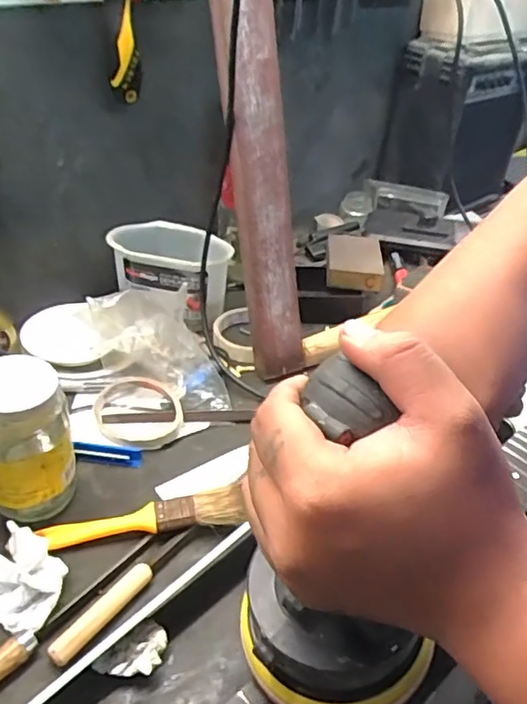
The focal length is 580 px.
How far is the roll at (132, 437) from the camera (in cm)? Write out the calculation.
Endpoints: (93, 413), (183, 413)
Physical span ≈ 9.1 cm
Span in pixels = 183 − 93 = 90 px
Depth = focal length × physical span / span in pixels = 580 × 9.1 / 90 = 58.6 cm
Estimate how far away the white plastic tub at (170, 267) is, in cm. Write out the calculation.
Endpoints: (107, 232), (225, 292)
Physical span ≈ 16.0 cm
Span in pixels = √((225 − 107)² + (292 − 232)²) = 132 px
Depth = focal length × physical span / span in pixels = 580 × 16.0 / 132 = 70.3 cm
